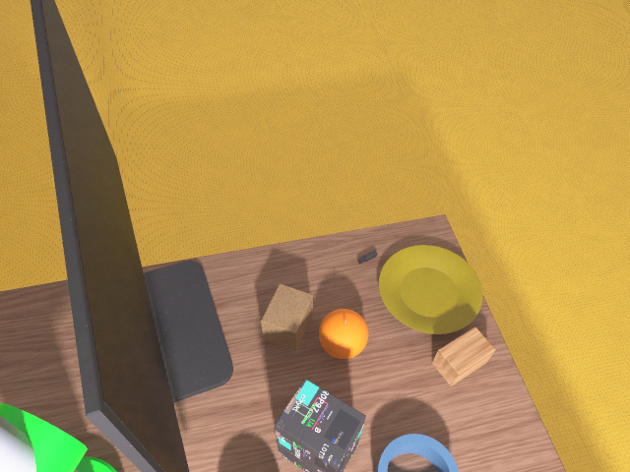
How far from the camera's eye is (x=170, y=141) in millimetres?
2053

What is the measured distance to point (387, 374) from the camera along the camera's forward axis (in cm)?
77.3

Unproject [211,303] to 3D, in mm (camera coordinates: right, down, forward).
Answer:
(-159, 103, 824)

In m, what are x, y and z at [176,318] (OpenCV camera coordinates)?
(-0.207, 0.123, 0.809)

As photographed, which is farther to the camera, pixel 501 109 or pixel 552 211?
pixel 501 109

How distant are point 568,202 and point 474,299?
127.6cm

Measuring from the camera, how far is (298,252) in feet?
2.937

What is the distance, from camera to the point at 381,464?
2.147ft

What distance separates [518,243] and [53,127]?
1.638 m

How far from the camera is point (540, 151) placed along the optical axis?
2053 mm

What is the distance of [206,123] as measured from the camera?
2.115 meters

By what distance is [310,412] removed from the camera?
2.011 feet

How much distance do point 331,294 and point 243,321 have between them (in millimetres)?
142

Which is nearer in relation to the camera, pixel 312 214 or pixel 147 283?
pixel 147 283

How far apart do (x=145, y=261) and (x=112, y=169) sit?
1.029 metres

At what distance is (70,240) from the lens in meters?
0.356
